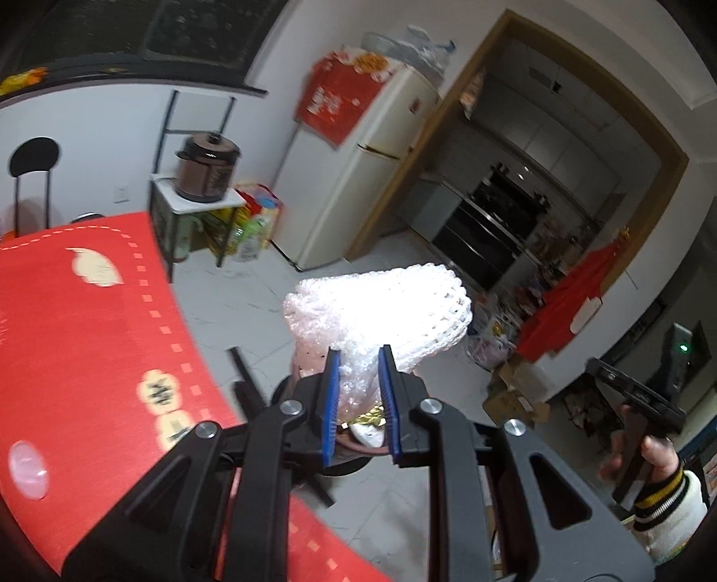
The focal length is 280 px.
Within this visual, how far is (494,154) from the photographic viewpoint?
9.319 feet

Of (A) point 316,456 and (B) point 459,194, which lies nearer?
(A) point 316,456

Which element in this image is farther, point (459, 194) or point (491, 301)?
point (459, 194)

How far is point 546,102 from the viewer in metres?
1.911

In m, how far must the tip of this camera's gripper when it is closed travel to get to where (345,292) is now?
0.033

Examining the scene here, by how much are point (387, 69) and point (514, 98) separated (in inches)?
94.39

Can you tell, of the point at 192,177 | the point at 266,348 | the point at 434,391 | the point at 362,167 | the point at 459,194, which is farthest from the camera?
the point at 459,194

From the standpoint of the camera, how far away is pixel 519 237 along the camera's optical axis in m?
2.941

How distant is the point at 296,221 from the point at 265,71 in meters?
0.933

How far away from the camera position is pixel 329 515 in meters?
0.754

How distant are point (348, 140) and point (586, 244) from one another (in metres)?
2.542

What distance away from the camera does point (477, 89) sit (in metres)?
1.341

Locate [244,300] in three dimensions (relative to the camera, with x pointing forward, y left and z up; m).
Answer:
(1.337, 0.589, -0.068)

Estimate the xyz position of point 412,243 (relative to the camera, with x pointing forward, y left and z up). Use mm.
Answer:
(3111, -627, 503)

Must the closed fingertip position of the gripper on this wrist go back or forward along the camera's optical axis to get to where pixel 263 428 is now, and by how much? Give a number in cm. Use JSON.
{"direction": "back", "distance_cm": 6.3}

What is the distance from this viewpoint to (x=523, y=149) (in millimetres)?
2474

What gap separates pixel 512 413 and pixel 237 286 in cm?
184.5

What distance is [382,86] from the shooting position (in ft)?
3.557

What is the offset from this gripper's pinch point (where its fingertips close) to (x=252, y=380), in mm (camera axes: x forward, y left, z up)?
(152, 119, -70)

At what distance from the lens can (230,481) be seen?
0.059 meters

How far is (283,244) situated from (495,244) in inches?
90.78

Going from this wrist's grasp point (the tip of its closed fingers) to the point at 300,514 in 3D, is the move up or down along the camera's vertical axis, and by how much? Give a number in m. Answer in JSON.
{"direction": "down", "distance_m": 0.209}

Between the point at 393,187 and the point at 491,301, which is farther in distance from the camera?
the point at 491,301

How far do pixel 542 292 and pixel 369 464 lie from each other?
2.051 meters

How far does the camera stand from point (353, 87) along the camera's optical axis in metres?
1.153

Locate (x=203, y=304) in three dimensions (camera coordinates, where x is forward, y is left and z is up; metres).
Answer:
(1.180, 0.747, -0.081)

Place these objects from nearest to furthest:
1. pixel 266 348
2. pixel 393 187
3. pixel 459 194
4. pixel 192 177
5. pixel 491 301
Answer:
pixel 192 177 → pixel 266 348 → pixel 393 187 → pixel 491 301 → pixel 459 194
